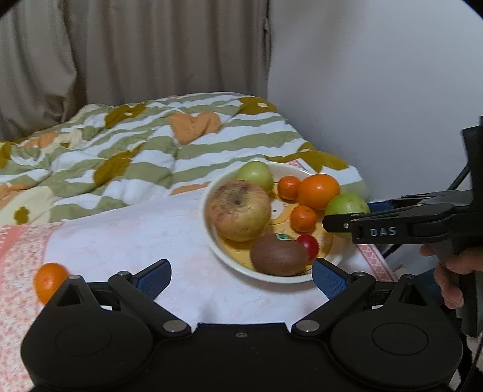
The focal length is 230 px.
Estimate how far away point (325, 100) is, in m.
0.842
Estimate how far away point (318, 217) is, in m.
0.308
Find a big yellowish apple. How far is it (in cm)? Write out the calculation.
Pixel: (238, 207)
Endpoints: (211, 196), (266, 224)
Apparent size = sqrt((266 - 211)^2 + (224 - 196)^2) = 62 px
True size ≈ 7.0 cm
Distance = focal length * true size / apparent size = 230 * 7.0 / 62 = 26.0 cm
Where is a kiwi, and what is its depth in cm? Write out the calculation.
Pixel: (274, 256)
Endpoints: (251, 247), (304, 265)
Apparent size = sqrt((304 - 251)^2 + (265 - 247)^2) = 56 px
True size ≈ 5.9 cm
Distance = focal length * true size / apparent size = 230 * 5.9 / 56 = 24.2 cm
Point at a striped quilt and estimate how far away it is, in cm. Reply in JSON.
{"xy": [109, 158], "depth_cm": 67.9}
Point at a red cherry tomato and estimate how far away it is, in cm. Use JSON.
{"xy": [309, 242], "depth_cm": 25.5}
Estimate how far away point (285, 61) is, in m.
0.980
